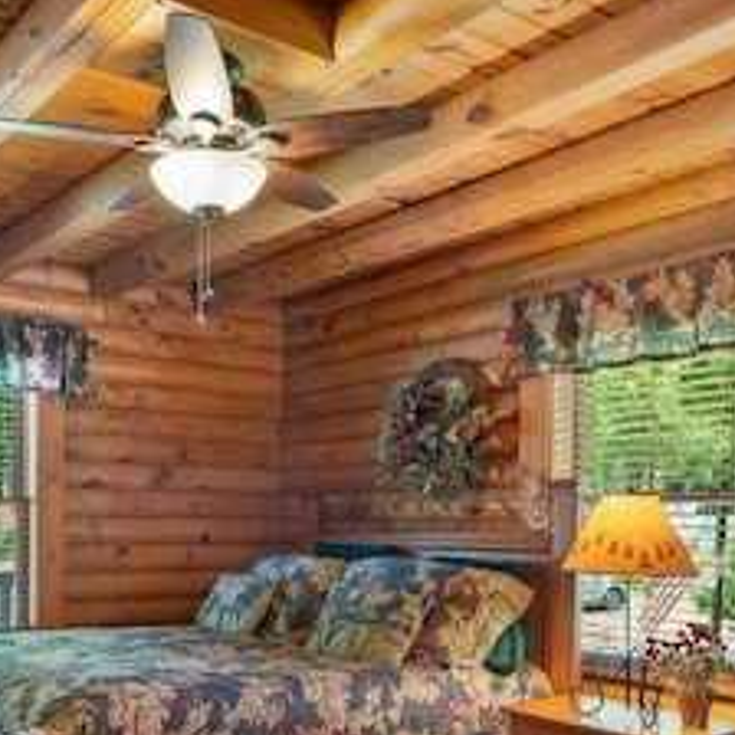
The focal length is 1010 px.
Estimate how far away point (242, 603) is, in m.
4.566
